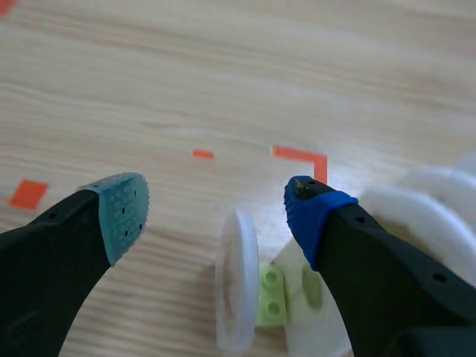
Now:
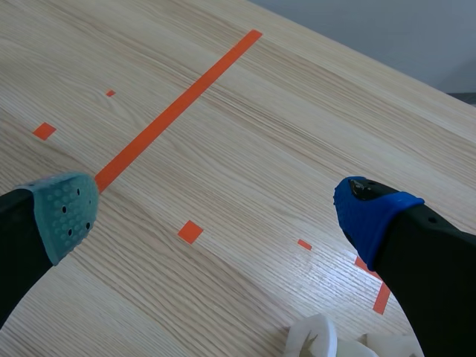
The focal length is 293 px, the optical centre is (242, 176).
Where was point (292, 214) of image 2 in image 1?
[177, 125]
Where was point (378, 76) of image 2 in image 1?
out of view
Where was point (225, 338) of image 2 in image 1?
[126, 317]
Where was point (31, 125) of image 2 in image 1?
out of view
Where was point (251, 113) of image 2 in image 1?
[85, 24]
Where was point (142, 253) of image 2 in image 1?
out of view
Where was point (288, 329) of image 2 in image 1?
[214, 266]
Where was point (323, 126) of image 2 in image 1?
[188, 17]
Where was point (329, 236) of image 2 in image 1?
[234, 134]
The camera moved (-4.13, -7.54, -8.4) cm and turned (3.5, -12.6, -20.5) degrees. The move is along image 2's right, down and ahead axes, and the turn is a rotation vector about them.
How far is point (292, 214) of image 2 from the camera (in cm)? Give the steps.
Same point in image 1: (177, 125)
Lens distortion: small
Without the rotation = (177, 125) rotated by (-3.5, 12.6, 20.5) degrees = (260, 136)
Shift in y = 136 - 214 = -78 px
Pixels from centre = 136 - 176 = -40 px
Depth = (focal length * move down - pixels from centre * move ahead) / shift = (293 * (-7.54) - (-40) * (-8.4)) / (-78) = (-2209.22 - 336) / (-78) = -2545.22 / (-78) = 32.6 cm
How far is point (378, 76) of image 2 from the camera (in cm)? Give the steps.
Same point in image 1: out of view, so can't triangulate
Estimated depth: about 44.3 cm
